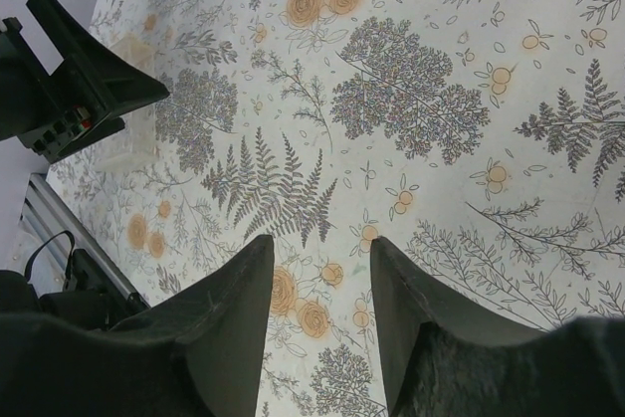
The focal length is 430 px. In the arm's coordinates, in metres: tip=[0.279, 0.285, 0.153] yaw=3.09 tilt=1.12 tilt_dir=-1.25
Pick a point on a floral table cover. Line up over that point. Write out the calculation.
Floral table cover: pixel (464, 102)
Where the gripper would land: (464, 243)
Error right in the image ≈ 0.003 m
Error up in the image ≈ 0.089 m
Image right, in the arm's axes = (cos(yaw), sin(yaw)) = (cos(3.09), sin(3.09)) = (-0.999, 0.052)
Image up, in the arm's axes = (-sin(yaw), cos(yaw)) = (-0.052, -0.999)
Move = error right × image right + error up × image up = 0.003 × (-0.999, 0.052) + 0.089 × (-0.052, -0.999) = (-0.008, -0.089) m
New position = tip + move = (0.279, 0.285) + (-0.008, -0.089) = (0.271, 0.196) m
Length of the move = √((-0.008)² + (-0.089)²) = 0.089 m
Lined up already (within 0.02 m)? 0.089 ≥ 0.02, so no
